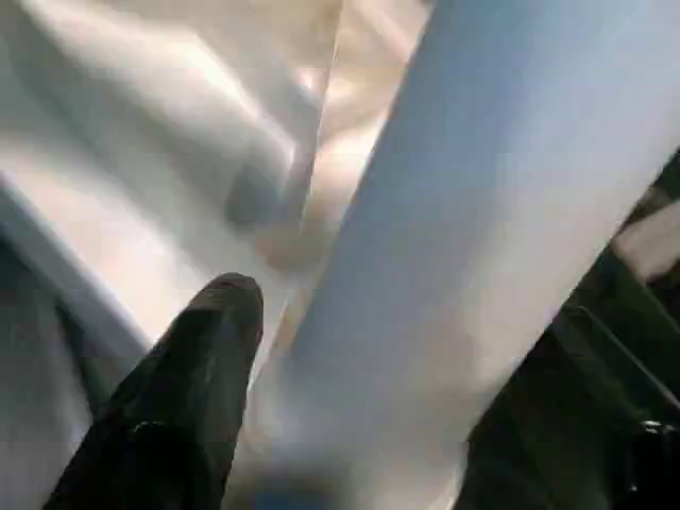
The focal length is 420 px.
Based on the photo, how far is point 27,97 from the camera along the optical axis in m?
0.14

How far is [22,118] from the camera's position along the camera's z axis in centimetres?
14.1

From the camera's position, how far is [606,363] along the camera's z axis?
0.211 ft

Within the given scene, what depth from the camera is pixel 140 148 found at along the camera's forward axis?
6.44 inches

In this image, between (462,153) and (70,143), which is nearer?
(462,153)

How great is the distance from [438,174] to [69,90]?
15.2 cm

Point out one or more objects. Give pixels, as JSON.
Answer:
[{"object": "leg", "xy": [447, 245]}]

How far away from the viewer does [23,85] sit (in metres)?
0.14

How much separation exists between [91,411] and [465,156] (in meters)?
0.12

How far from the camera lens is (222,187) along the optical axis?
7.07 inches

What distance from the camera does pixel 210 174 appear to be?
17.7 cm

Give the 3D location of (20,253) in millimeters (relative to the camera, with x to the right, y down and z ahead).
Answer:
(-102, -2, 133)

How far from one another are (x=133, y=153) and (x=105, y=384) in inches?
3.43

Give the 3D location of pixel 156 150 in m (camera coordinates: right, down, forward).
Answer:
(-0.073, -0.043, 0.167)

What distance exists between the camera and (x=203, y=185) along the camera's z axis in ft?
0.58
